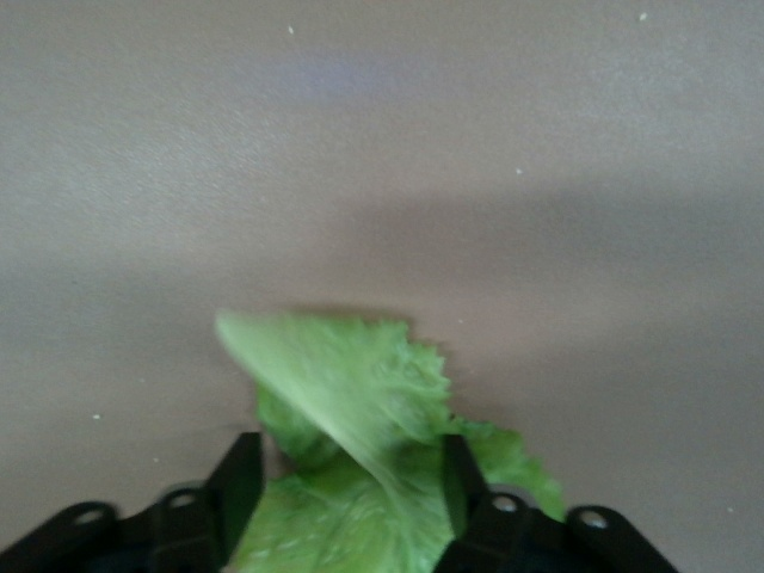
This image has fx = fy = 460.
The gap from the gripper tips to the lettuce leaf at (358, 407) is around 3.6 centimetres.
